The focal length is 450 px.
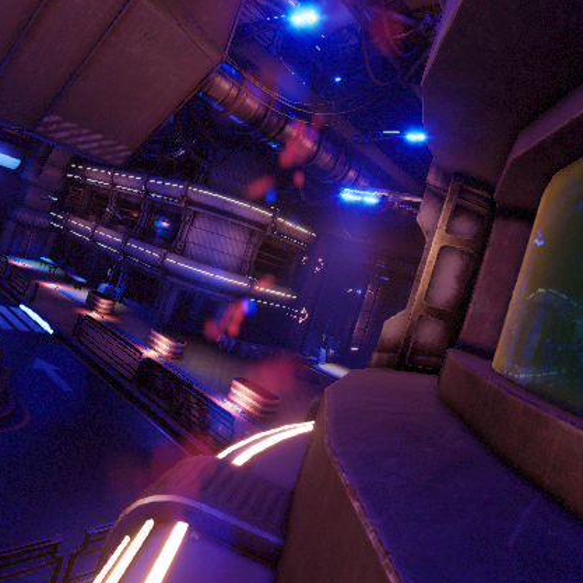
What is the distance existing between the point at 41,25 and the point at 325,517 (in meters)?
11.9

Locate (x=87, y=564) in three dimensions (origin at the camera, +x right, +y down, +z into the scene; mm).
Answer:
(-3673, 4804, 8332)

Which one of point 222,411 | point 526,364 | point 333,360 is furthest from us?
point 333,360

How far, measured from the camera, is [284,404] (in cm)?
2117

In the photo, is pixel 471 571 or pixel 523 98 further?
pixel 523 98

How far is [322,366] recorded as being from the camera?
110 ft

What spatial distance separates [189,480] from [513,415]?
4.76 feet

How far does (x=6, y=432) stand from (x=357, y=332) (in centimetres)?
3164

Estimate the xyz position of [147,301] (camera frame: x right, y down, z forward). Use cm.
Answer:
(-987, 54, 3011)

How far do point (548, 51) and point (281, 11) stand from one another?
38841 millimetres

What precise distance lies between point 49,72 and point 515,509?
41.8 feet

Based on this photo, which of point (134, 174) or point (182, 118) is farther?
point (134, 174)

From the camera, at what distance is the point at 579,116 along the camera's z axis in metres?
1.66

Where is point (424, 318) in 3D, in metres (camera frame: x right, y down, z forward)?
(1.16, 0.21, 4.10)

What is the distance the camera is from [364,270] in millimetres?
34732

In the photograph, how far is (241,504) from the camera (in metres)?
2.14

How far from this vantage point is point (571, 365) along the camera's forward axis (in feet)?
5.45

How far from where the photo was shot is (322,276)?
111ft

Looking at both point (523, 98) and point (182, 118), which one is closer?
point (523, 98)

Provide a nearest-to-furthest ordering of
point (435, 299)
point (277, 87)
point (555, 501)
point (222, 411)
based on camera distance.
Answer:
point (555, 501)
point (435, 299)
point (222, 411)
point (277, 87)

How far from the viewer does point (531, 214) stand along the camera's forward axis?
9.90 ft

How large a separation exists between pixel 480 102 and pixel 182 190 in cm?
2719

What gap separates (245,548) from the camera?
1993mm
